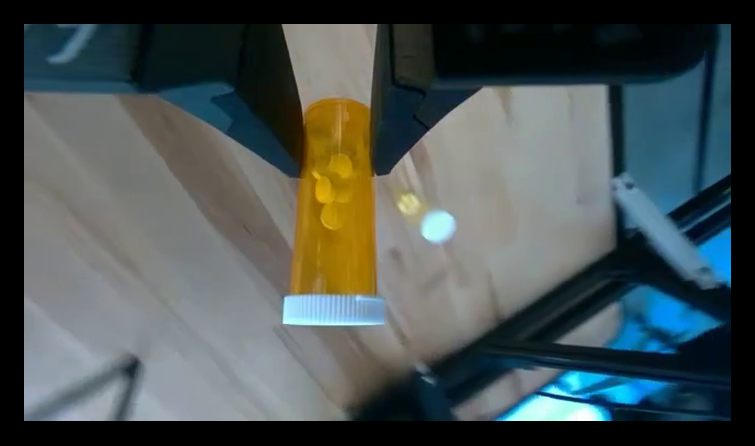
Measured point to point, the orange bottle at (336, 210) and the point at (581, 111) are 0.373 meters apart.
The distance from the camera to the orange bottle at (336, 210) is 0.092 meters.
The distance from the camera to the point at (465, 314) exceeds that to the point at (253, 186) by 0.139 meters.
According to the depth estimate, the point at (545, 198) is 0.396 meters from the camera.
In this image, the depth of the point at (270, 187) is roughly 0.289 meters.
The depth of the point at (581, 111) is 0.366 meters.
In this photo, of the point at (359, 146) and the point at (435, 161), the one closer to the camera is the point at (359, 146).
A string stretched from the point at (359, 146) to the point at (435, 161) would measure 0.245 meters.
